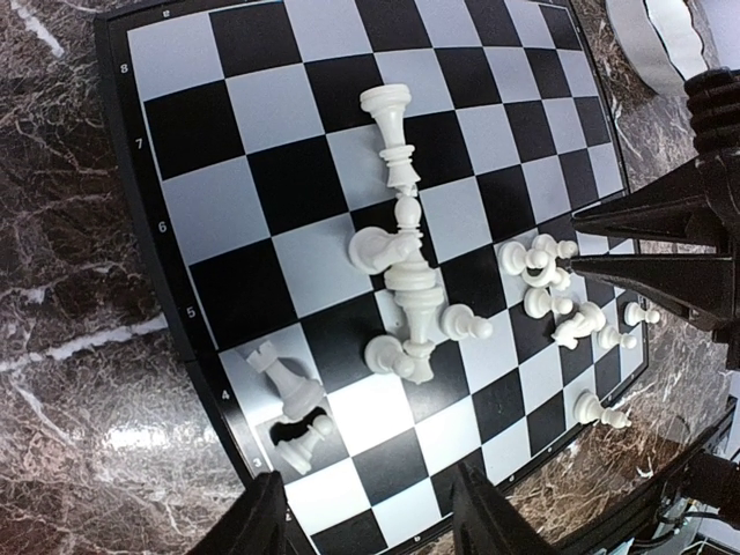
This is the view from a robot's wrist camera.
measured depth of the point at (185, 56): 12 cm
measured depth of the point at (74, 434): 13 cm
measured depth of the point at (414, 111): 16 cm
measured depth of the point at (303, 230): 14 cm
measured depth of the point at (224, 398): 14 cm
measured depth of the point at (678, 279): 12 cm
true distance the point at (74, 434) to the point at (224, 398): 7 cm
